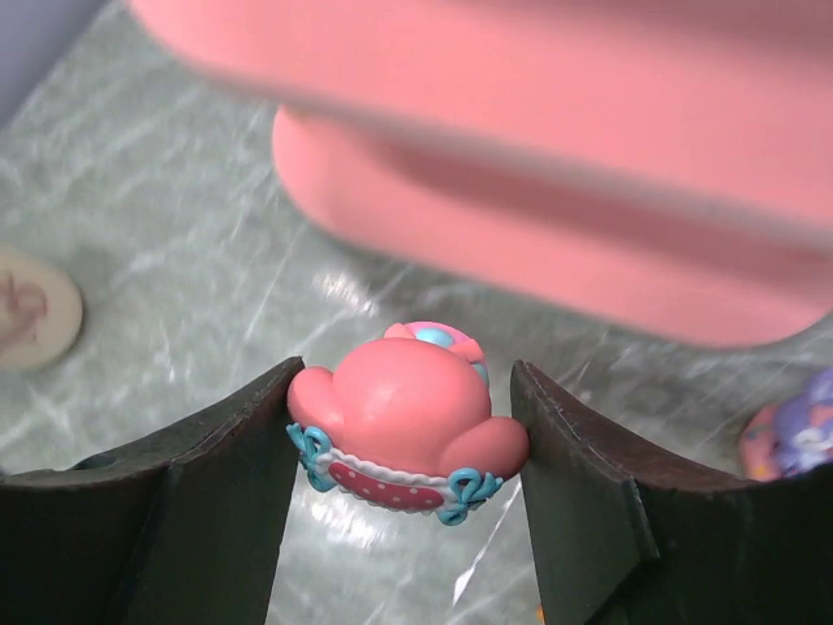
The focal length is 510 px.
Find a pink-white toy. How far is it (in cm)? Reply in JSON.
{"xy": [397, 429], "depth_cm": 11.2}
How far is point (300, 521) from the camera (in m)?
0.33
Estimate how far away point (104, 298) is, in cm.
38.3
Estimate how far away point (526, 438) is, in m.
0.12
